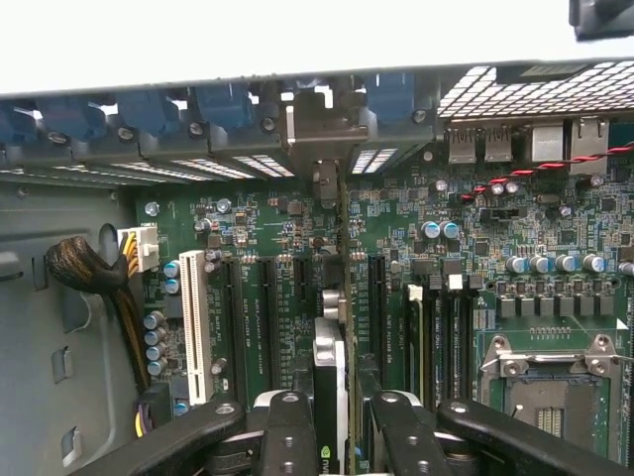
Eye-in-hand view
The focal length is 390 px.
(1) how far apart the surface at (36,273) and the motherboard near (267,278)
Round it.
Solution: 11 centimeters.
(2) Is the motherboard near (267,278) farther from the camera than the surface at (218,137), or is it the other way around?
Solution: The motherboard near (267,278).
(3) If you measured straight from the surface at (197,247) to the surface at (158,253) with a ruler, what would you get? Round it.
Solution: 2 centimeters.
